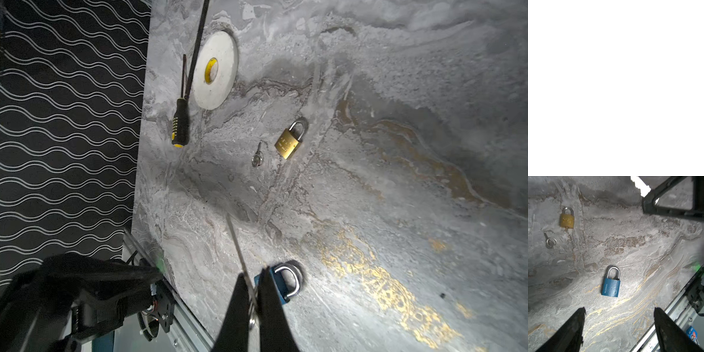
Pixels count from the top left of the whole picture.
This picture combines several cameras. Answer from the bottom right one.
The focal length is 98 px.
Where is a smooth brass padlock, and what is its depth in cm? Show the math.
Position in the image: (567, 219)
Edges: (566, 228), (568, 207)
Span in pixels = √((568 − 566)² + (228 − 207)²) = 21 px
Physical span ≈ 4.7 cm
Depth = focal length × physical span / span in pixels = 98 × 4.7 / 21 = 21.9 cm
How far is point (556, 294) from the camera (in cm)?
19.0
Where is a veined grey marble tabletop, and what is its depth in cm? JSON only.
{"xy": [634, 244], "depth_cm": 26.0}
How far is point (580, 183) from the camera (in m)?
0.23
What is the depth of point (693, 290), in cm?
29.9
